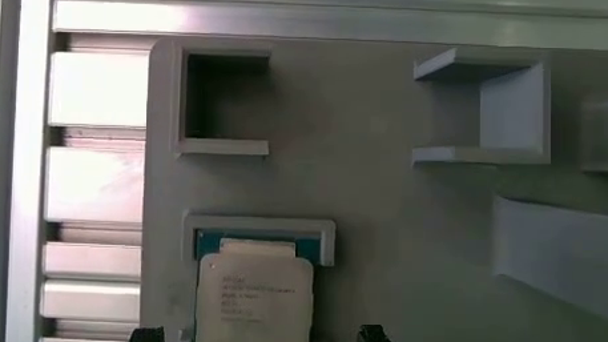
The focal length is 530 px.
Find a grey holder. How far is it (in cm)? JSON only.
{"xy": [490, 93], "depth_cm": 20.6}
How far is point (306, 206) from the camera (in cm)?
21.3
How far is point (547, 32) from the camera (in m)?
0.221
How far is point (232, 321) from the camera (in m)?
0.197
